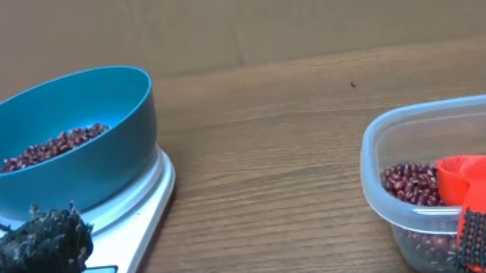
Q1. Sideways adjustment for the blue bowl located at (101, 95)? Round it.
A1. Something like 21 centimeters left.

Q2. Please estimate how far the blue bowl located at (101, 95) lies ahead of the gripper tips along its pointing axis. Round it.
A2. About 32 centimeters, forward only.

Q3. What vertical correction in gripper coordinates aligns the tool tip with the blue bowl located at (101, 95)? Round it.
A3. You'd move 13 centimeters down.

